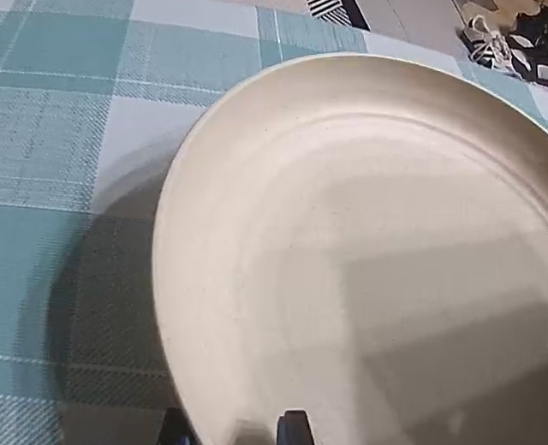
**Determine whether point (58,12) is positioned farther from the camera than point (479,162). (yes/no)**
Yes

**Determine whether point (339,164) is positioned farther from the camera than point (499,1). (yes/no)**
No

**Camera-to-point (157,364) range, in inches?**
About 6.6 inches

**Along the viewing direction, how far away is point (545,341), in inches?**
About 6.8 inches

